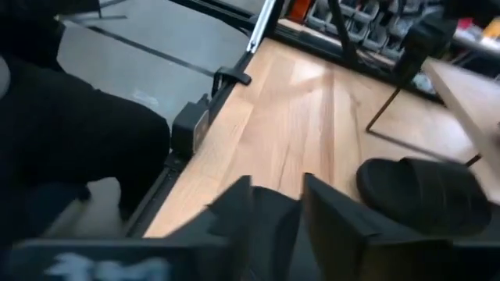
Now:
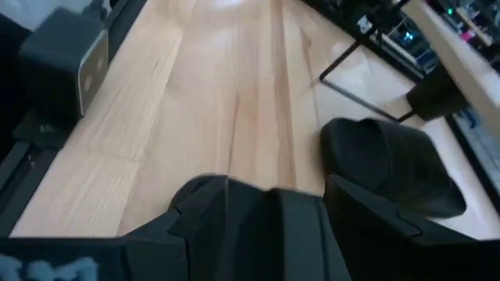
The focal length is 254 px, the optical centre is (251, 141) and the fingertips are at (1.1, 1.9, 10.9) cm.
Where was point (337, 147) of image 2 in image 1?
[367, 178]
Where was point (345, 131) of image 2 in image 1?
[377, 167]
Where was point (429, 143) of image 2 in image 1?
[470, 177]
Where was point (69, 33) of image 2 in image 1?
[191, 113]
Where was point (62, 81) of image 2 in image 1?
[186, 135]
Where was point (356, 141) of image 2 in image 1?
[390, 175]
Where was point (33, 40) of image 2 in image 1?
[178, 117]
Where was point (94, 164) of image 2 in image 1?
[197, 180]
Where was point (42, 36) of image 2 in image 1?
[181, 115]
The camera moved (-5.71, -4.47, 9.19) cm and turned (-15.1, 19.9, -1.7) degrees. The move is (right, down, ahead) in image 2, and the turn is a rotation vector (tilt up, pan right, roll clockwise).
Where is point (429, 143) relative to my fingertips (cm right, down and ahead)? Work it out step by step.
Match in image 1: (470, 177)
Lens distortion: small
Corrected for the turn = (470, 177) rotated by (15.1, -19.9, 1.7) degrees = (347, 113)
Shift in x = 347 - 429 = -82 px
Pixels from centre = 347 - 251 = 96 px
Depth = (focal length × move right - pixels from centre × move ahead) / shift = (254 × (-5.71) - 96 × 9.19) / (-82) = (-1450.34 - 882.24) / (-82) = -2332.58 / (-82) = 28.4 cm
Right of the camera ≈ 20.1 cm
Down from the camera ≈ 0.2 cm
Offset = (right, down, depth) - fingertips = (20.1, 0.2, 28.4) - (1.1, 1.9, 10.9) = (19.0, -1.7, 17.5) cm
Between the fingers? no
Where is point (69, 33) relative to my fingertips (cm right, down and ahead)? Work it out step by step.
Match in image 1: (191, 113)
Lens distortion: small
Corrected for the turn = (191, 113) rotated by (15.1, -19.9, 1.7) degrees = (77, 26)
Shift in x = 77 - 69 = 8 px, too small to triangulate
Depth by eye ≈ 12.9 cm
Right of the camera ≈ -9.4 cm
Down from the camera ≈ -5.6 cm
Offset = (right, down, depth) - fingertips = (-9.4, -5.6, 12.9) - (1.1, 1.9, 10.9) = (-10.5, -7.5, 2.0) cm
Between the fingers? no
